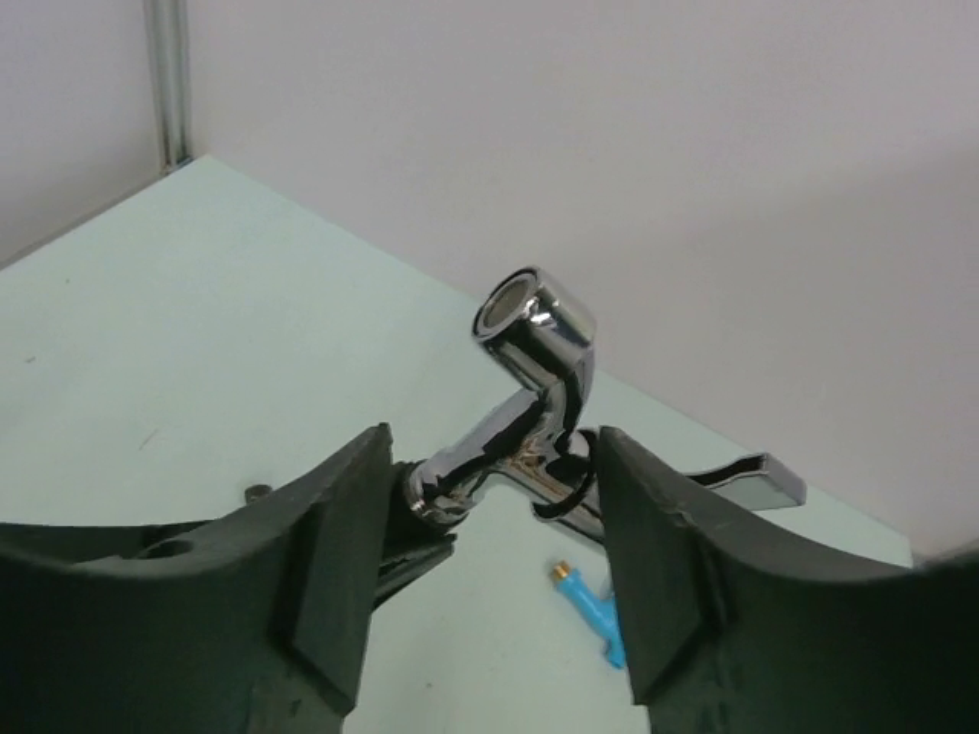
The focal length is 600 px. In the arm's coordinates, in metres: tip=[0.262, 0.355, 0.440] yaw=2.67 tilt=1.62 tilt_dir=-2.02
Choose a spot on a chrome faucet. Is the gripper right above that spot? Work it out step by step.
Chrome faucet: pixel (531, 324)
Where the gripper would land: (491, 438)
Error right in the image ≈ -0.003 m
Error up in the image ≈ 0.000 m
Image right, in the arm's axes = (cos(yaw), sin(yaw)) = (cos(2.67), sin(2.67)) = (-0.891, 0.454)
Image up, in the arm's axes = (-sin(yaw), cos(yaw)) = (-0.454, -0.891)
Move = error right × image right + error up × image up = -0.003 × (-0.891, 0.454) + 0.000 × (-0.454, -0.891) = (0.003, -0.001) m
Target = tip + move = (0.262, 0.355) + (0.003, -0.001) = (0.265, 0.354) m
Distance to move = √(0.003² + (-0.001)²) = 0.003 m
Lined up (within 0.02 m)? 0.003 < 0.02, so yes
